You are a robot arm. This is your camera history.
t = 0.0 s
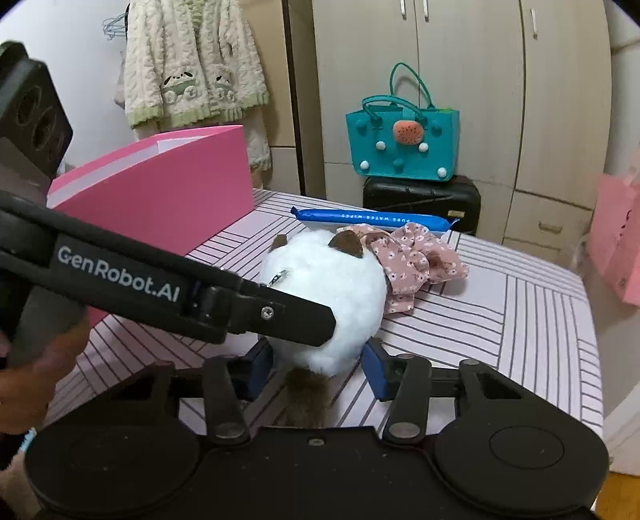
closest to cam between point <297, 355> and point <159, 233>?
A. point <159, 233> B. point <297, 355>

B. point <297, 355>

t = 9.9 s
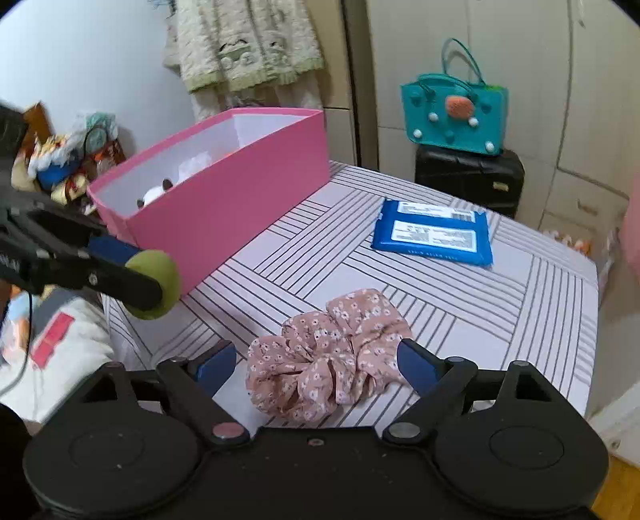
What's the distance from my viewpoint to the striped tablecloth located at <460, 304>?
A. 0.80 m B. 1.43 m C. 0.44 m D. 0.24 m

D. 0.24 m

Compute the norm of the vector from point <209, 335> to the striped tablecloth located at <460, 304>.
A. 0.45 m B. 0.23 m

B. 0.23 m

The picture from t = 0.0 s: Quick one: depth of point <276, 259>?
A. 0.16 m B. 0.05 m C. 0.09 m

A. 0.16 m

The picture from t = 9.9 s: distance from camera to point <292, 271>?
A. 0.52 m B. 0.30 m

B. 0.30 m

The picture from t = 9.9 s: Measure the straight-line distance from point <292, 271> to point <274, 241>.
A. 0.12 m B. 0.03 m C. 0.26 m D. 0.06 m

D. 0.06 m

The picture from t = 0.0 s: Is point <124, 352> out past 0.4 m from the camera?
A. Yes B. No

B. No

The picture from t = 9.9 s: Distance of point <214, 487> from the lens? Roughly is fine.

0.04 m

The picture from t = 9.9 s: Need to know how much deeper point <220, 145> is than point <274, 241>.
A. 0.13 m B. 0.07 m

A. 0.13 m

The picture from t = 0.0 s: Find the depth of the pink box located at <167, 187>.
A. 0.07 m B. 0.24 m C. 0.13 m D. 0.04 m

B. 0.24 m

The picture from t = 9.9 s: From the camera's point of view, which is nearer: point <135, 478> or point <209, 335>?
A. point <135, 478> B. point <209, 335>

A. point <135, 478>

